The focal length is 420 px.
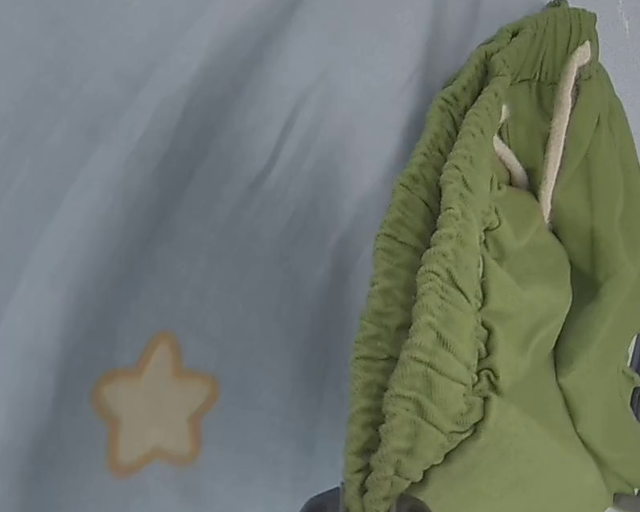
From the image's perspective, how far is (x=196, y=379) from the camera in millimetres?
109

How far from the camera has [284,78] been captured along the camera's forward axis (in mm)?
122

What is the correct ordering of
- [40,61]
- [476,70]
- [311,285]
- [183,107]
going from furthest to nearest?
1. [476,70]
2. [311,285]
3. [183,107]
4. [40,61]

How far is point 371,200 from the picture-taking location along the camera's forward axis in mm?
148

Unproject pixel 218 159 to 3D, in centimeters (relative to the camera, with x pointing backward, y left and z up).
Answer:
(-11.1, 2.7, 2.6)

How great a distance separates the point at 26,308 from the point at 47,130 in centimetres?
3.9

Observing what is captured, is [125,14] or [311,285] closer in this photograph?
[125,14]

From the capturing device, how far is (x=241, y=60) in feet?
0.37

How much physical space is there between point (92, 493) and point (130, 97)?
0.10 m

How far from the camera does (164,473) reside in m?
0.10

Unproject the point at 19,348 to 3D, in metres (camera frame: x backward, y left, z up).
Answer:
(-0.080, 0.066, -0.019)

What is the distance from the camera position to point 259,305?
0.12m

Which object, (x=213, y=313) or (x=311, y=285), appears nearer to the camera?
(x=213, y=313)

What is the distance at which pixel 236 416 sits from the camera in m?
0.12

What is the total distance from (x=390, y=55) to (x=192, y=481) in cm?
15.8

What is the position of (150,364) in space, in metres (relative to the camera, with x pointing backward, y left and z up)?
(-0.101, 0.043, -0.027)

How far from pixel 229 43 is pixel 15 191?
6.6 cm

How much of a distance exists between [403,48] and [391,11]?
0.01 meters

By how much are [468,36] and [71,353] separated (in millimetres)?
201

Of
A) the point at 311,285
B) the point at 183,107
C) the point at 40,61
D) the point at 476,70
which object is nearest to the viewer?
the point at 40,61

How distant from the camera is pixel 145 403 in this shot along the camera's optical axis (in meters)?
0.10

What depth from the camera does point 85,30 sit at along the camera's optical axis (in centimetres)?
8.5

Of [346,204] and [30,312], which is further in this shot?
[346,204]
